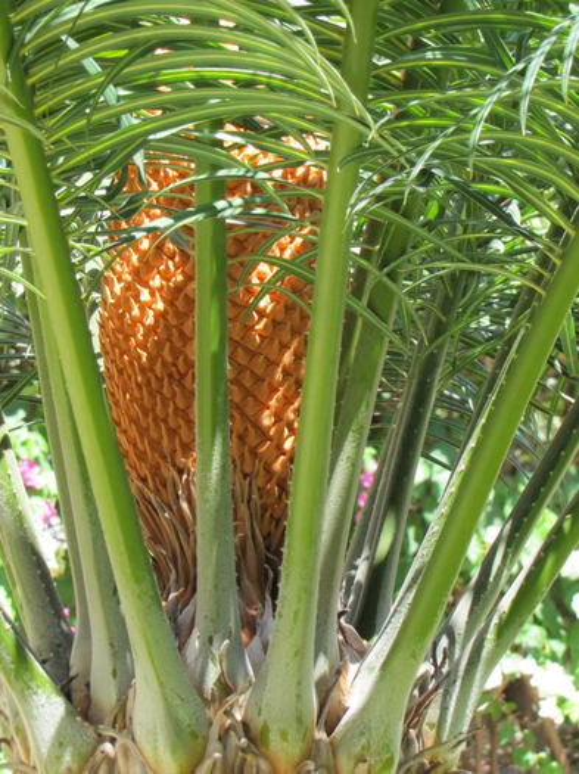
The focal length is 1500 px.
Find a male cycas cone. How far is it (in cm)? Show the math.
Pixel: (171, 363)
Edges: (184, 597), (233, 151)
Size in pixels = √((233 − 184)² + (597 − 151)²) = 449 px
Physical size ≈ 40.0 cm
Depth = focal length × physical size ÷ size in pixels = 1500 × 40.0 ÷ 449 = 133.6 cm
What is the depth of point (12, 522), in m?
1.261
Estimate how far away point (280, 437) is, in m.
1.349
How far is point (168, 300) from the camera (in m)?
1.320
